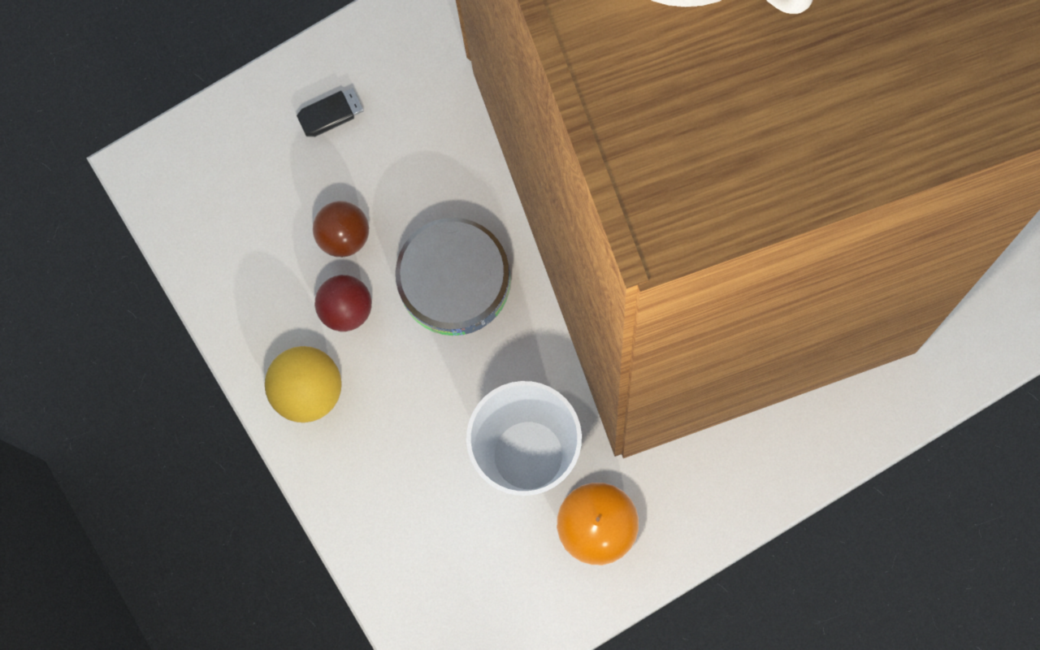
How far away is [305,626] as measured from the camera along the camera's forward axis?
7.755ft

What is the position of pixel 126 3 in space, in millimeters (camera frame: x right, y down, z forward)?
(-471, -384, 2510)

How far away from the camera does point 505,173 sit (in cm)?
160.6

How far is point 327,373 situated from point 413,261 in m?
0.107

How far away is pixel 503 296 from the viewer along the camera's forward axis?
155.7 centimetres

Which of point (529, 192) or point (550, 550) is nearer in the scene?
point (529, 192)

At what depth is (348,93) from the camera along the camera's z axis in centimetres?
161.5

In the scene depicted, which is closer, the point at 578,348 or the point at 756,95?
the point at 756,95

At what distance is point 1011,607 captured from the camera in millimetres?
2340

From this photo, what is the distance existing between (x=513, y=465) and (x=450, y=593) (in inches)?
4.15

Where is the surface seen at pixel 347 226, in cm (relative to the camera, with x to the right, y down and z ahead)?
(-12.8, -7.3, 156.0)

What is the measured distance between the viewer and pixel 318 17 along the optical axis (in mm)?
2498

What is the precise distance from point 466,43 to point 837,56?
0.638 meters

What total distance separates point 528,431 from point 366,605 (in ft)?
0.578

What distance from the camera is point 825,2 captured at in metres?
0.981

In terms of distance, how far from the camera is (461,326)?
1.552 m

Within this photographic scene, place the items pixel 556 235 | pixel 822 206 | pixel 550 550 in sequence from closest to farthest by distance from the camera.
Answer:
pixel 822 206, pixel 556 235, pixel 550 550

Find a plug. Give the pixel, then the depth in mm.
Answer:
(329, 113), 1610 mm
